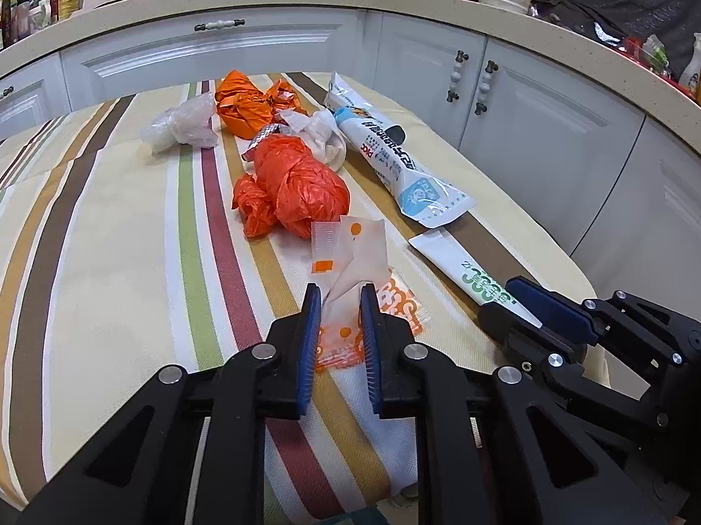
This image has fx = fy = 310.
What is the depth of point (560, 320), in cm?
11.5
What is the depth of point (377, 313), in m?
0.101
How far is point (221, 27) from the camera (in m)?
0.538
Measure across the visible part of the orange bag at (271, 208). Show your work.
Physical size ≈ 5.7 cm
Edge pixels: (245, 235), (319, 162)
Apparent size = √((319 - 245)² + (235 - 162)²) = 104 px
